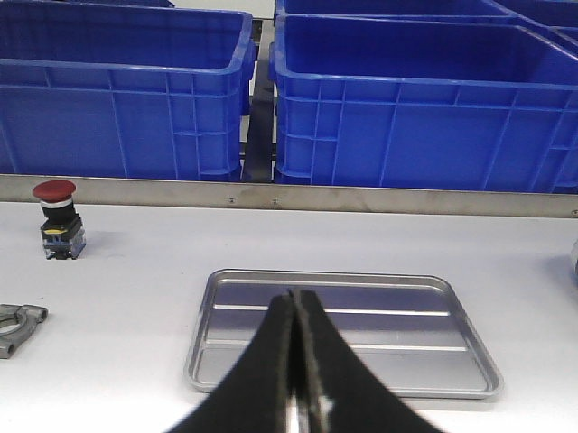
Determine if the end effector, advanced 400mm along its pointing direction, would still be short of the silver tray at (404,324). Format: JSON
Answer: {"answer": false}
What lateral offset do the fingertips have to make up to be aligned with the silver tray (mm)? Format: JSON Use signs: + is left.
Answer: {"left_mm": -100}
